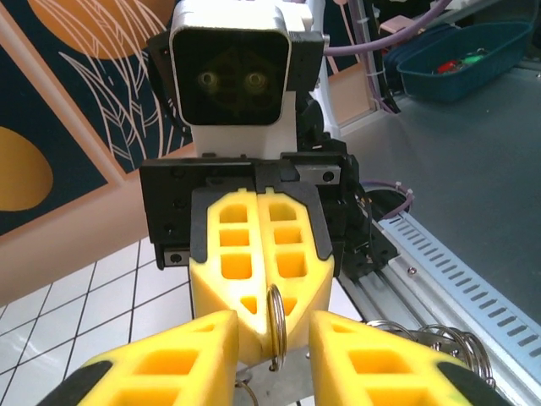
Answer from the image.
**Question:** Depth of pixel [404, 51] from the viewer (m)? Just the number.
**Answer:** 0.758

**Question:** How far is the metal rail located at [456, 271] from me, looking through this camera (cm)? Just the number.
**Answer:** 37.1

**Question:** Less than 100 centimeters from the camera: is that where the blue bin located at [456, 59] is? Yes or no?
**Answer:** Yes

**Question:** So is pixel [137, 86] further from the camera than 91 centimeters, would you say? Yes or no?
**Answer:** No

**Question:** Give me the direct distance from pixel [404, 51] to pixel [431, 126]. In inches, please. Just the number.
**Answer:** 9.7

